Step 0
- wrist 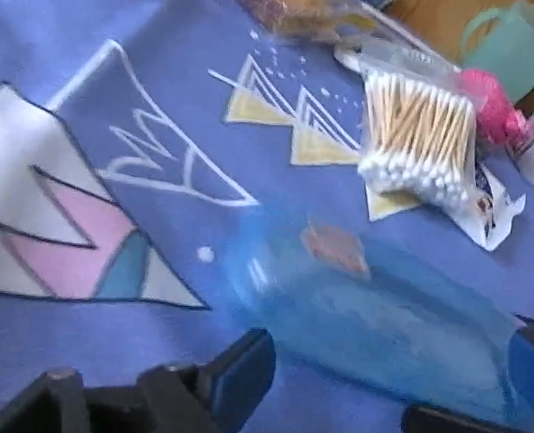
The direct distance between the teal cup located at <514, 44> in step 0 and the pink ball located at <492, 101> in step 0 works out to 17.2cm.
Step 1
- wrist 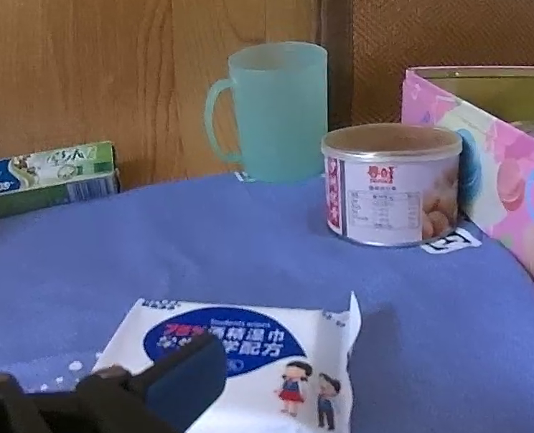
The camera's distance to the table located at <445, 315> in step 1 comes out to 22.5cm.
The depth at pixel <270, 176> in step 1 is 42.3cm.
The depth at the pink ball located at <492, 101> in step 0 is 34.6cm.
